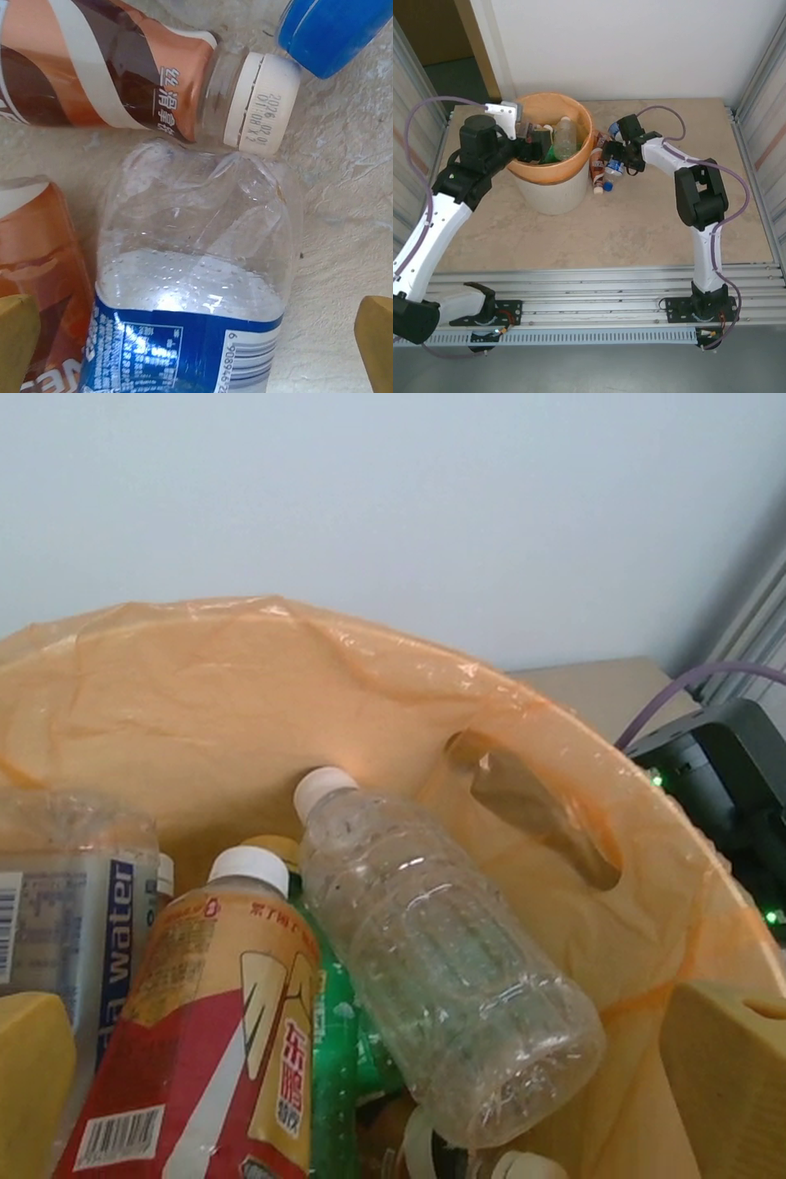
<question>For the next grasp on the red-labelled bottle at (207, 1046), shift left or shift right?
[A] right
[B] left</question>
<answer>[B] left</answer>
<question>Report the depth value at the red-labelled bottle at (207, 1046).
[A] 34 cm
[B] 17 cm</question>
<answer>[B] 17 cm</answer>
